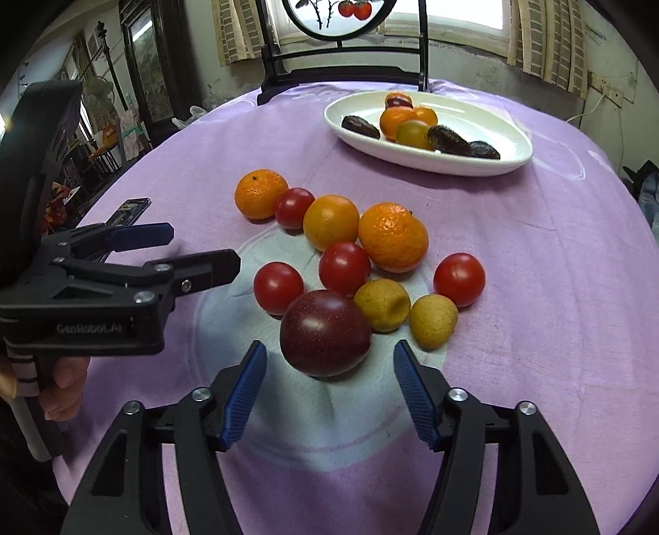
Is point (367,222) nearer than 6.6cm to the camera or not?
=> No
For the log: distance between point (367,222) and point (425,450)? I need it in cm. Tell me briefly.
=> 12.2cm
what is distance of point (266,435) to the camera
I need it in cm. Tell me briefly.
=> Maybe 10.5cm.
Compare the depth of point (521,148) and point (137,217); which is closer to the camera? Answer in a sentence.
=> Pretty sure it's point (521,148).
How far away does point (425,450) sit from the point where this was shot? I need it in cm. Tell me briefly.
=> Approximately 9.3cm.
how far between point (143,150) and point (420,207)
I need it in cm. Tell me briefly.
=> Approximately 199.3cm.
